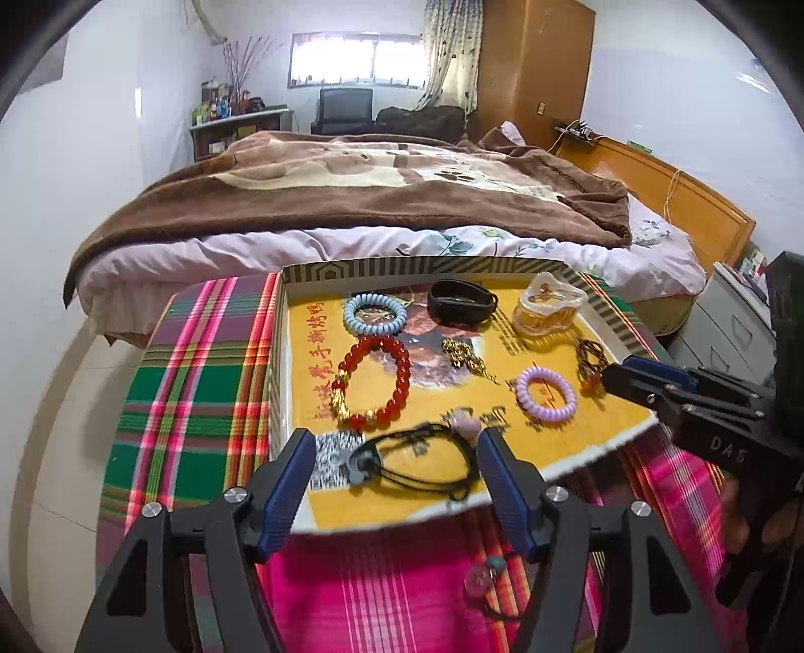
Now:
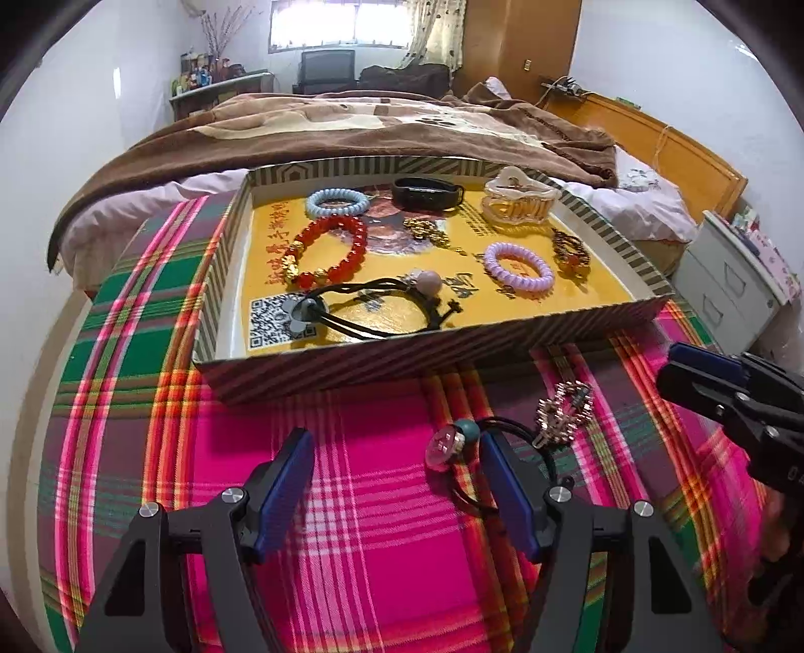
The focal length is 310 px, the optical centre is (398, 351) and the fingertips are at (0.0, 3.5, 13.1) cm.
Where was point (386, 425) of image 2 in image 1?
[432, 561]
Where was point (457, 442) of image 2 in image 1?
[491, 577]
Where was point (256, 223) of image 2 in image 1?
[293, 329]
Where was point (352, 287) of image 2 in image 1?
[401, 433]
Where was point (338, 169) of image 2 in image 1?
[374, 269]
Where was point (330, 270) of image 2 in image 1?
[379, 412]
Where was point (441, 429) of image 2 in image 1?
[479, 567]
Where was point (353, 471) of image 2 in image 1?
[404, 600]
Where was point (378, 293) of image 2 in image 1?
[424, 435]
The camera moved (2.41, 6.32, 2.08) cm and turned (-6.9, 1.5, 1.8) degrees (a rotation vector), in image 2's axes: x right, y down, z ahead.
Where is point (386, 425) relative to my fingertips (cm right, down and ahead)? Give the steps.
Same point in image 1: (432, 561)
Lens distortion: too large to triangulate
Estimated depth ≈ 13.1 cm
Right of the camera = (x − centre x) × depth / focal length = (386 − 398) × 13.1 / 310 = -0.5 cm
Down from the camera = (y − centre y) × depth / focal length = (425 − 351) × 13.1 / 310 = 3.1 cm
From the fingertips = (right, down, depth) − fingertips = (-0.5, 3.1, 13.1) − (0.0, 3.5, 13.1) = (-0.5, -0.4, 0.0) cm
Between the fingers? yes
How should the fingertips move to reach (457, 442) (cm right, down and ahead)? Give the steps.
Same point in image 1: (491, 577)
Lens distortion: too large to triangulate
Estimated depth ≈ 11.2 cm
Right of the camera = (x − centre x) × depth / focal length = (457 − 398) × 11.2 / 310 = 2.1 cm
Down from the camera = (y − centre y) × depth / focal length = (442 − 351) × 11.2 / 310 = 3.3 cm
From the fingertips = (right, down, depth) − fingertips = (2.1, 3.3, 11.2) − (0.0, 3.5, 13.1) = (2.1, -0.2, -1.9) cm
Between the fingers? maybe
